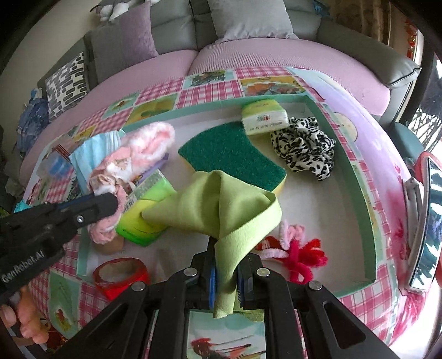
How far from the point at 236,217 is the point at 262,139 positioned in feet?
0.41

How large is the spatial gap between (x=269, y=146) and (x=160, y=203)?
131 millimetres

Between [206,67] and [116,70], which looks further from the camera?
[116,70]

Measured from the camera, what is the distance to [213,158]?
0.15 m

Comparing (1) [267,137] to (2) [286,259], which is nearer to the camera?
(2) [286,259]

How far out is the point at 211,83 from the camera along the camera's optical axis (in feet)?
1.00

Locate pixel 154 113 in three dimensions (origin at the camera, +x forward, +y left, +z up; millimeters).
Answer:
(280, 134, 155)

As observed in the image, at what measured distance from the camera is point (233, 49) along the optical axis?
45.2 centimetres

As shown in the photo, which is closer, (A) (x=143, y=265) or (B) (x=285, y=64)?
(A) (x=143, y=265)

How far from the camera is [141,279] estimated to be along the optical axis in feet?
0.38

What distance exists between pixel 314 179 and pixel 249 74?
0.964 feet

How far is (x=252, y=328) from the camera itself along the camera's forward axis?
107 millimetres

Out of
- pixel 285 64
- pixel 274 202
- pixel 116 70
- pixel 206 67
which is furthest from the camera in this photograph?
pixel 116 70

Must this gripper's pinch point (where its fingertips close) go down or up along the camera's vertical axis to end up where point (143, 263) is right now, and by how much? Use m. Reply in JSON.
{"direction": "down", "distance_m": 0.033}

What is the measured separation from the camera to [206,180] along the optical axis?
11.9cm

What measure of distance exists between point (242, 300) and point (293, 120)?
17.7 cm

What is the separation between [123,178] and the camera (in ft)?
0.43

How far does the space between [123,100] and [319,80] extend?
0.49 m

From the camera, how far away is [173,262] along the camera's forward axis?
0.473 ft

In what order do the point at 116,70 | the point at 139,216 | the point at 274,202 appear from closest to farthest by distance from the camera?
1. the point at 274,202
2. the point at 139,216
3. the point at 116,70

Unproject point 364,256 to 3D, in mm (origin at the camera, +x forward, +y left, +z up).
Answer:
(101, -120, -52)

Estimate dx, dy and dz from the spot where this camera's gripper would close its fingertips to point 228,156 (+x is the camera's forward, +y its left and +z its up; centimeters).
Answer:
(2.1, -0.2, 7.1)

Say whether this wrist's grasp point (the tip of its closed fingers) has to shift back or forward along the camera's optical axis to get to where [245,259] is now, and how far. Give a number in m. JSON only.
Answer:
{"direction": "back", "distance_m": 0.042}

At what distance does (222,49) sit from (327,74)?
399mm

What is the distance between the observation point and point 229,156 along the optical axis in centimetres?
15.0

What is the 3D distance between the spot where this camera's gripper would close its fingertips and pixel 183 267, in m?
0.05

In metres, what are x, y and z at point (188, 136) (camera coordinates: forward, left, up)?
(0.217, 0.048, 0.079)
